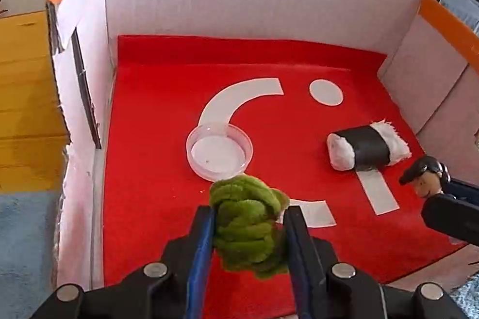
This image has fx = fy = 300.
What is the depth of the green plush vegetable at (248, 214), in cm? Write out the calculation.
Real size ≈ 3.7 cm
Opposite edges: (247, 271), (249, 175)
Size in pixels = √((249 - 247)² + (271 - 175)²) = 96 px
Distance = focal length · real size / size in pixels = 300 · 3.7 / 96 = 11.6 cm
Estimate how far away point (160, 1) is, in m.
0.190
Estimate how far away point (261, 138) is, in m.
0.202
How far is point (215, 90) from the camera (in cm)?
22.1
